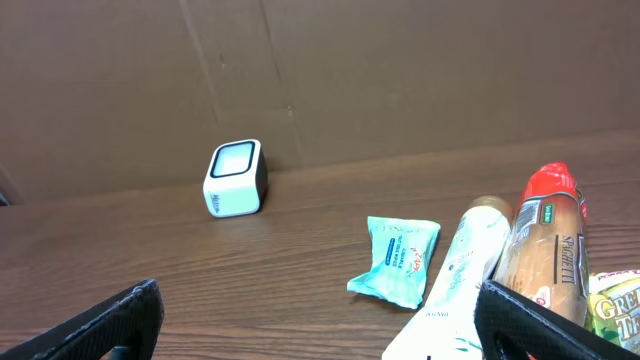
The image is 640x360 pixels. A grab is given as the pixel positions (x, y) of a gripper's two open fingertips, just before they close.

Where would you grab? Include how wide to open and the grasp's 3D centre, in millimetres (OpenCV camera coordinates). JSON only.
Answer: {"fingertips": [[364, 258], [440, 262]], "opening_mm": 81, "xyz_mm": [91, 88, 350]}

